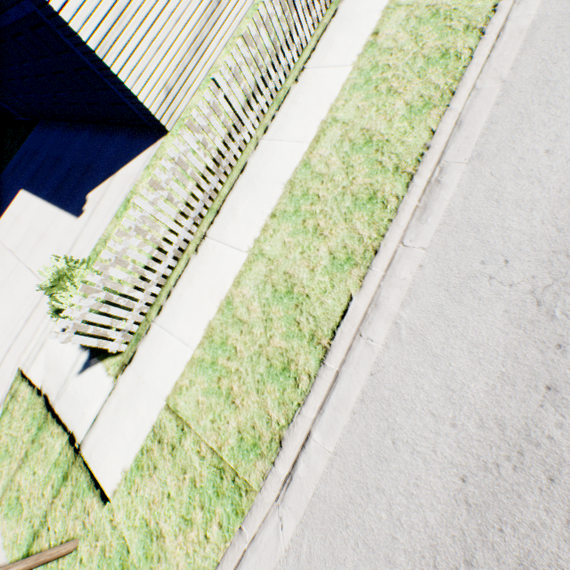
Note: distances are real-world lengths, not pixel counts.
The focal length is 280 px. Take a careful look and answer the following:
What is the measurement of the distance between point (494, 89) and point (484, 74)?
37 centimetres

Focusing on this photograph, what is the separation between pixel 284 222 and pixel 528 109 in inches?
139

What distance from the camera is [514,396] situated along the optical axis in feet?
9.07

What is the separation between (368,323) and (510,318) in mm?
1460

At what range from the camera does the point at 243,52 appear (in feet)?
16.5

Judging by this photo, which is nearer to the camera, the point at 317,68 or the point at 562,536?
the point at 562,536

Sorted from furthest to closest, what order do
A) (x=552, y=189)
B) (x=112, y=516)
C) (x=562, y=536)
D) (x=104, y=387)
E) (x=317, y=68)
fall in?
(x=317, y=68) → (x=104, y=387) → (x=112, y=516) → (x=552, y=189) → (x=562, y=536)

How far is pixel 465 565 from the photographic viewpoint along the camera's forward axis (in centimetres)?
251

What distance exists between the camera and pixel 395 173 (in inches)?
160

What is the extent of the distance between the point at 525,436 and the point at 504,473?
0.38 m

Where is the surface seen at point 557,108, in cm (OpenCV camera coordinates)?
(340, -221, 356)

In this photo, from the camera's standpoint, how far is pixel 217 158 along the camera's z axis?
5340 millimetres

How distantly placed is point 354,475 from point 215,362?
2.31 m

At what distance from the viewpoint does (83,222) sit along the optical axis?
7656mm

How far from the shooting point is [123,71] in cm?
618

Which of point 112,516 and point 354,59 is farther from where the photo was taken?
point 354,59

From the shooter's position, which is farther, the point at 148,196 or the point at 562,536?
the point at 148,196

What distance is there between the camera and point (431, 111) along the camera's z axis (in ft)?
13.7

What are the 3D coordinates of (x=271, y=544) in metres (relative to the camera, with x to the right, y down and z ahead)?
(-0.15, 2.90, 3.18)

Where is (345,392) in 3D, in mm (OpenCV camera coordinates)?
(723, 1291, 3428)

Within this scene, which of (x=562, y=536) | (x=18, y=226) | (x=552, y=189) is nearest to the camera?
(x=562, y=536)

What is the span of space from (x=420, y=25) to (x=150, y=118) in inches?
245

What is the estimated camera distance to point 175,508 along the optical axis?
367 cm
